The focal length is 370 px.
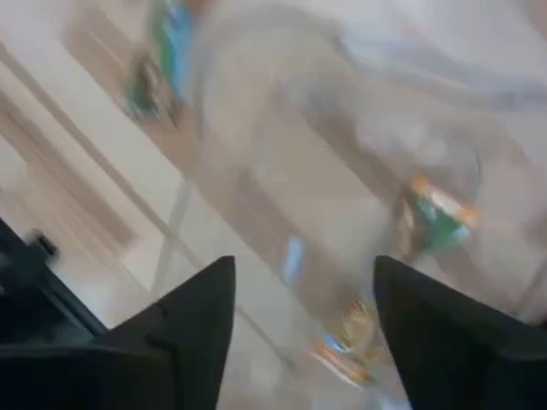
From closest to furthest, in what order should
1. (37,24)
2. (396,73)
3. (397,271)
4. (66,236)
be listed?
(397,271) < (396,73) < (37,24) < (66,236)

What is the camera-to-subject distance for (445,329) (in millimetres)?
71

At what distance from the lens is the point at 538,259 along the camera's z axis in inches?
9.68

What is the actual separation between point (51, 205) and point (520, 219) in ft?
1.121

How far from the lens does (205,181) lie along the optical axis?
10.60 inches

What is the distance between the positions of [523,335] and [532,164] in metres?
0.216

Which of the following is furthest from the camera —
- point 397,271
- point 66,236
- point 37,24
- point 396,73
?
point 66,236

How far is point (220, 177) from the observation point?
10.50 inches

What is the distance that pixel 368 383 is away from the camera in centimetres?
28.1

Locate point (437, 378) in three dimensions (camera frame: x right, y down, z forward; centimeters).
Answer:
(3.3, 3.5, 7.4)

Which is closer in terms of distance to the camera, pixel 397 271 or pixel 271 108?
pixel 397 271

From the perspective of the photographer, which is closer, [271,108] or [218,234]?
[271,108]

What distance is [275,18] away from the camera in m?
0.240

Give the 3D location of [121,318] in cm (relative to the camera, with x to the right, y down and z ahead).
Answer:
(-12.6, 9.4, 30.5)

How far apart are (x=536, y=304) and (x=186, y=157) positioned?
0.865 feet

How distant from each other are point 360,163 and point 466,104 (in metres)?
0.074

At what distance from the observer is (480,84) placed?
230 mm

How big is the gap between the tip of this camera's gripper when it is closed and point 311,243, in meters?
0.158

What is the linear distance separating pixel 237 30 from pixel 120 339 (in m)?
0.230

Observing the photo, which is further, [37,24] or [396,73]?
[37,24]

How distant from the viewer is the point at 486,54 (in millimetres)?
226

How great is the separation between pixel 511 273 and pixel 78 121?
32.6 centimetres

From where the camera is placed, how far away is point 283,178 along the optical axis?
260 millimetres

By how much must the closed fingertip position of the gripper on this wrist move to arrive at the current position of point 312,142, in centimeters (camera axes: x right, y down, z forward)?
(1.7, -6.1, 14.3)

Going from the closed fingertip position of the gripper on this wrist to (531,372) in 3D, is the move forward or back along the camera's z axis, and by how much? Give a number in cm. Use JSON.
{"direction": "back", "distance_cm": 5.8}

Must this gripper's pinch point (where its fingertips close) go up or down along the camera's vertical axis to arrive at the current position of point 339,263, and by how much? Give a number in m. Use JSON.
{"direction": "down", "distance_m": 0.023}

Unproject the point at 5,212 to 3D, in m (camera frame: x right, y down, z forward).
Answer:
(-0.220, 0.006, 0.300)
